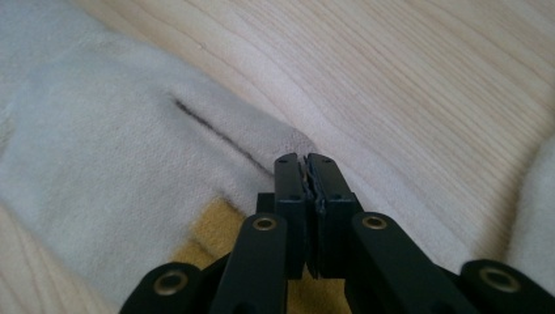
Relative to the camera, the glove near (x=111, y=162) sits at a depth of 9 cm.
Seen from the camera, the surface at (x=244, y=73) lies at a depth of 13 cm.
Comparing the surface at (x=327, y=100) with the surface at (x=145, y=132), the nearer to the camera is the surface at (x=145, y=132).
